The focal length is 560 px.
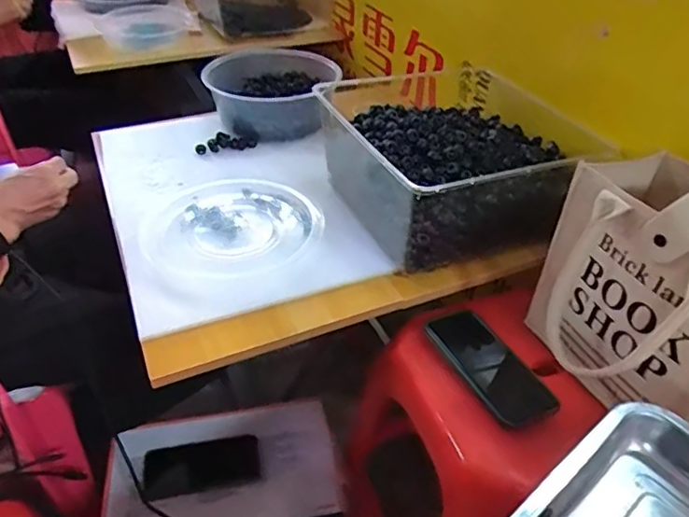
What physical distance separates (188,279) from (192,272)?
0.040 feet

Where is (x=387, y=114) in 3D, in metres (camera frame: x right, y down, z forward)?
(0.059, -0.197, 0.769)

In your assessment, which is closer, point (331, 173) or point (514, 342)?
point (514, 342)

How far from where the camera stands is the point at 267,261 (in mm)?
703

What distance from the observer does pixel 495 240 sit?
27.58 inches

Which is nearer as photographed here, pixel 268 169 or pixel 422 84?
pixel 268 169

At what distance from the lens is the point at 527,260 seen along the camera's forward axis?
731 mm

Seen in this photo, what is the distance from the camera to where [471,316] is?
698mm

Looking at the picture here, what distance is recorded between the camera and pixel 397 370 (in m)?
0.681

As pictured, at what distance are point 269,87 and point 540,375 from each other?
70.7 cm

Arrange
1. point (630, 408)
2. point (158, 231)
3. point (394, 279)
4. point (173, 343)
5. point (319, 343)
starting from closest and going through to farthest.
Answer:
point (630, 408) < point (173, 343) < point (394, 279) < point (158, 231) < point (319, 343)

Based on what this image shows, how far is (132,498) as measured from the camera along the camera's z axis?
0.769 m

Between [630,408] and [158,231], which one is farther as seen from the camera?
[158,231]

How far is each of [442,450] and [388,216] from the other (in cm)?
29.1

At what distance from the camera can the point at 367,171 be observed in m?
0.777

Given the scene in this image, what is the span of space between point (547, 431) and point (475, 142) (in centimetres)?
36.8

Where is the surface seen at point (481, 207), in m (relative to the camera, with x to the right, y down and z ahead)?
(0.162, -0.060, 0.667)

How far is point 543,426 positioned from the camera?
0.587m

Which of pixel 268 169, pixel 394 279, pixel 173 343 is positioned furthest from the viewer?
pixel 268 169

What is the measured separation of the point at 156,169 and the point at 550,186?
23.16 inches

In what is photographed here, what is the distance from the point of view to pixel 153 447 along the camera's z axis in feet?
2.794

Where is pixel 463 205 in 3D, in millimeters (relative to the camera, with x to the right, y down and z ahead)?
(143, -64, 677)

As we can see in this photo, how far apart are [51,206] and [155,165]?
0.206 metres
